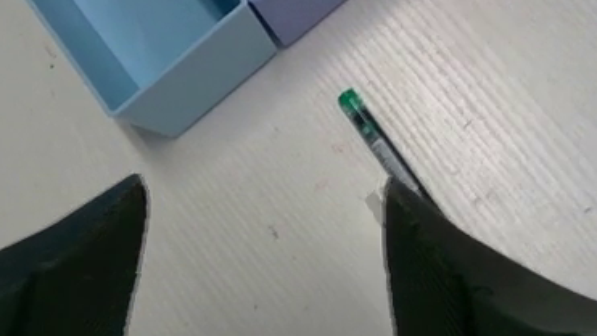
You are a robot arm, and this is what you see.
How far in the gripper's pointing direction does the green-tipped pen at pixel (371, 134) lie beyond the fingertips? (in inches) 4.1
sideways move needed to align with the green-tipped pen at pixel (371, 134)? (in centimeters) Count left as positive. -4.4
